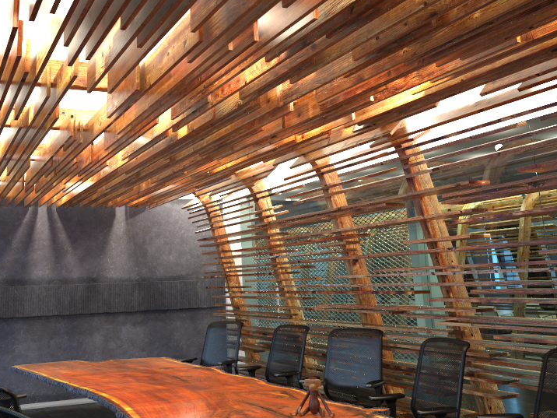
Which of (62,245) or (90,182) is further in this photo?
(62,245)

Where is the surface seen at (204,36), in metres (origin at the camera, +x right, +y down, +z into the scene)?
(-0.39, -0.91, 3.51)

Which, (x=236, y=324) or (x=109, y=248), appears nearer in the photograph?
(x=236, y=324)

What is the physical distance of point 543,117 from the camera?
4.42m

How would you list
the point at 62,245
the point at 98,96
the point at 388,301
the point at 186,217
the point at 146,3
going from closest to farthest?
the point at 146,3, the point at 98,96, the point at 388,301, the point at 62,245, the point at 186,217

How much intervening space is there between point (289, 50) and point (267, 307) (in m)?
5.45

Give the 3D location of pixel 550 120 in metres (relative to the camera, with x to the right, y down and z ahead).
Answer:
(2.37, -0.78, 6.06)

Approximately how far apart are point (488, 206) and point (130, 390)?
372 centimetres

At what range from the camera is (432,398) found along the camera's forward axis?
17.7ft

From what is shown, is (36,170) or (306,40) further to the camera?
(36,170)

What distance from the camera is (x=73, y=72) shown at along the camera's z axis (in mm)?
3900

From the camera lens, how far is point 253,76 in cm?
412

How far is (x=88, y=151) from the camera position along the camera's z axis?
6.85 meters

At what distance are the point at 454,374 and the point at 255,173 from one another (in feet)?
11.1

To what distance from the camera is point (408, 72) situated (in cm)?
420

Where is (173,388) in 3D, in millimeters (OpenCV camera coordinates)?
(-923, 1549, 6213)

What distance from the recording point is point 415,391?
5.59 metres

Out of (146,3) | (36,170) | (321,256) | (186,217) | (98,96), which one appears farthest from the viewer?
(186,217)

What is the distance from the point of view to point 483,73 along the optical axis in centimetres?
431

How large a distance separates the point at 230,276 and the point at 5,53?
249 inches

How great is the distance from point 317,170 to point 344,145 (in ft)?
3.02

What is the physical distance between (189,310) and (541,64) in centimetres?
829

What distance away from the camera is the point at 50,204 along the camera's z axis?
33.4ft
